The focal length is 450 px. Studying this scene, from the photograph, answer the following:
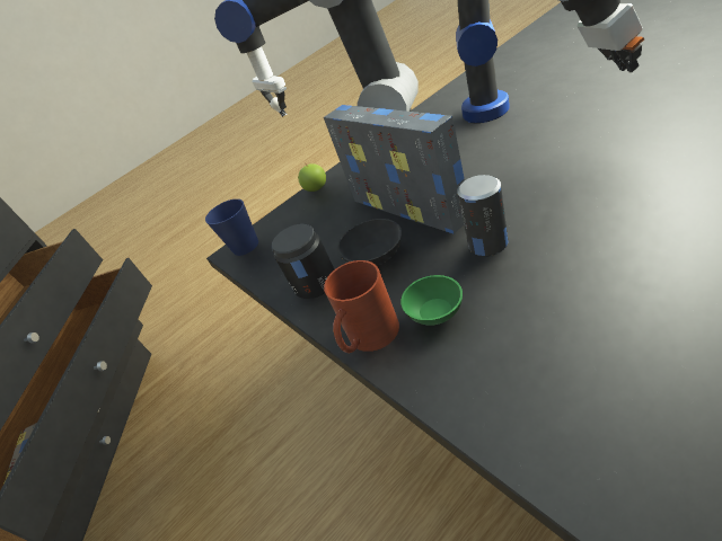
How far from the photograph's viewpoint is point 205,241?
2418 mm

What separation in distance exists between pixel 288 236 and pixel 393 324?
0.247 m

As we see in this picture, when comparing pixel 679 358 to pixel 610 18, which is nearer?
pixel 679 358

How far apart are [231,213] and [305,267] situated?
338 mm

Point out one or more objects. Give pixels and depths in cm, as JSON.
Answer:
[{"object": "can", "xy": [483, 214], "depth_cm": 69.5}, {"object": "jar", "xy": [302, 259], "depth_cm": 75.2}, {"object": "bowl", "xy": [432, 300], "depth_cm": 71.3}, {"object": "box", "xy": [401, 162], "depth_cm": 80.2}]

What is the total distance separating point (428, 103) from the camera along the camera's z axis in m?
1.300

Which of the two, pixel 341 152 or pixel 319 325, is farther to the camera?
pixel 341 152

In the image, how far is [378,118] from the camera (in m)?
0.800

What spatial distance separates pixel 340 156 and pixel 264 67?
371 millimetres

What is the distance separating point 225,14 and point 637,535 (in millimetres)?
1158

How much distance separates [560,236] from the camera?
73.8 cm

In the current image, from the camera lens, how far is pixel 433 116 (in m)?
0.736

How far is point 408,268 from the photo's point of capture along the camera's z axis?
0.793 meters

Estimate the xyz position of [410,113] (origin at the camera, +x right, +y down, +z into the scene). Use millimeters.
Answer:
(84, -271, 775)

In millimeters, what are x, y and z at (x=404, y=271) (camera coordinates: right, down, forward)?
(76, 1, 792)

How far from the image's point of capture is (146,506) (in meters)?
1.323

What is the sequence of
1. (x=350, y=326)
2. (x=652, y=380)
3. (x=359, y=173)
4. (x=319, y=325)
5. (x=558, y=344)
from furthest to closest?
1. (x=359, y=173)
2. (x=319, y=325)
3. (x=350, y=326)
4. (x=558, y=344)
5. (x=652, y=380)

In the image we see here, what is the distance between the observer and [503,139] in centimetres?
102.0
